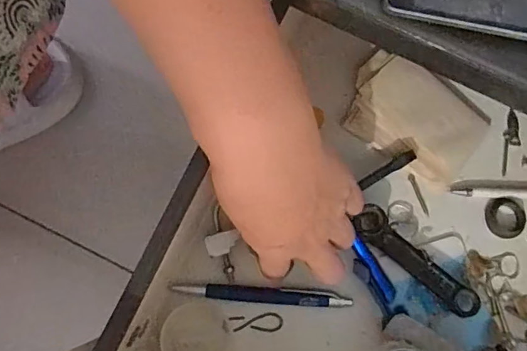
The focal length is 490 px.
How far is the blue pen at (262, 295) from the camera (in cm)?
35.8
